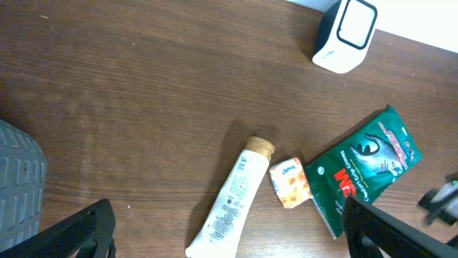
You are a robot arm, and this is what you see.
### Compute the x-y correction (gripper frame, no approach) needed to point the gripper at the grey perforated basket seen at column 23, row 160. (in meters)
It's 0.199 meters to the left and 0.053 meters down in the gripper's frame.

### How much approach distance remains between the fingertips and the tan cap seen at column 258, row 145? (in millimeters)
Estimated 251 millimeters.

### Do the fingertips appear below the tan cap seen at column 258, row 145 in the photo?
Yes.

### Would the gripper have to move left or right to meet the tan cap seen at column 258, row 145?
I'd say right.

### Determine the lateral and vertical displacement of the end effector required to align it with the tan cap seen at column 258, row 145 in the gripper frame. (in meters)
To center the tan cap seen at column 258, row 145 on the tool axis, the gripper moves 0.047 meters to the right and 0.114 meters down.

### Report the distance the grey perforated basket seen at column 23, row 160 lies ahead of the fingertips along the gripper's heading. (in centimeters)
Around 11.5 centimeters forward.

